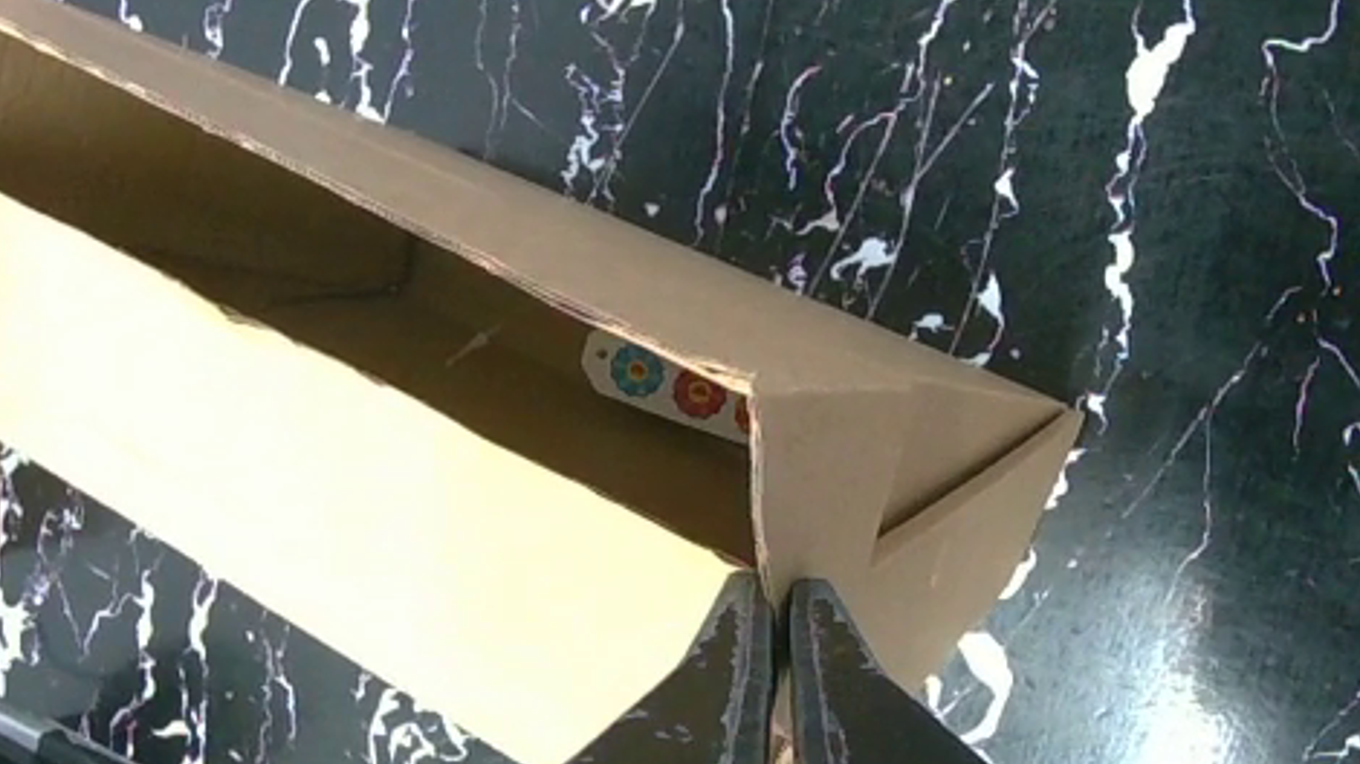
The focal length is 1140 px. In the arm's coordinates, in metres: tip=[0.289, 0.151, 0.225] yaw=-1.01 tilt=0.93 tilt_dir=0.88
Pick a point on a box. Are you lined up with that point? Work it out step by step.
Box: pixel (293, 470)
Where the gripper would land, going straight down: (1064, 509)
Error right in the image ≈ -0.109 m
Error up in the image ≈ 0.016 m
Image right, in the arm's axes = (cos(yaw), sin(yaw)) = (cos(-1.01), sin(-1.01)) = (0.532, -0.847)
Image up, in the arm's axes = (-sin(yaw), cos(yaw)) = (0.847, 0.532)
Move = error right × image right + error up × image up = -0.109 × (0.532, -0.847) + 0.016 × (0.847, 0.532) = (-0.044, 0.101) m
Target = tip + move = (0.289, 0.151) + (-0.044, 0.101) = (0.245, 0.252) m
Distance to move = √((-0.044)² + 0.101²) = 0.110 m
Lined up (within 0.02 m)? 0.110 ≥ 0.02, so no
